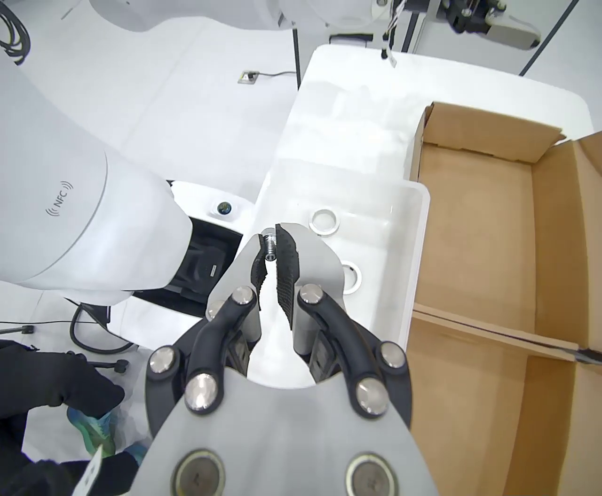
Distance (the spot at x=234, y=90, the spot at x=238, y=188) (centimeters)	79.4
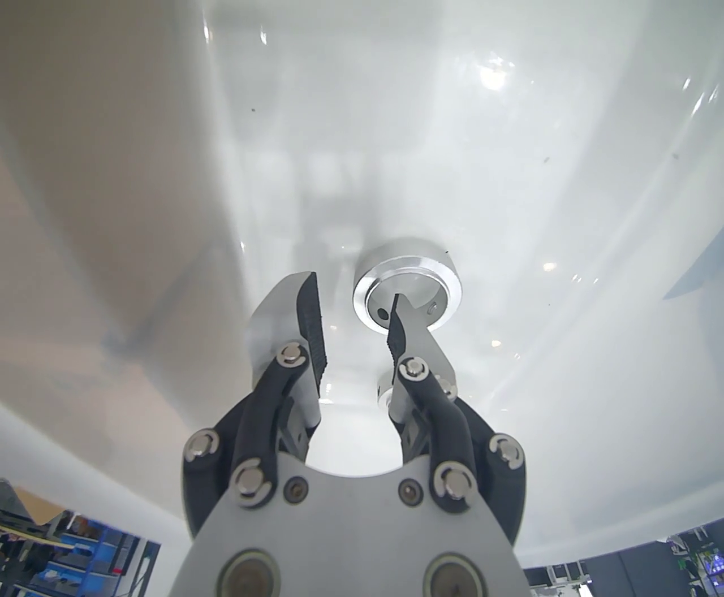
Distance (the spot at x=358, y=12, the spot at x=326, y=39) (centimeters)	1.1
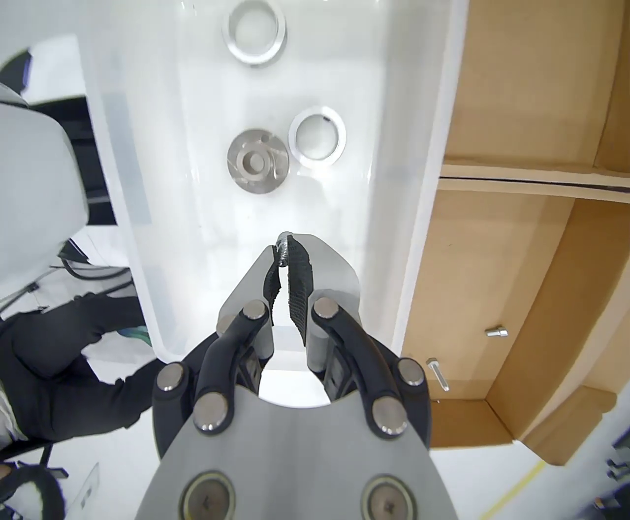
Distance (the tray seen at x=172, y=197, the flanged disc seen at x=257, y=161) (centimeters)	8.6
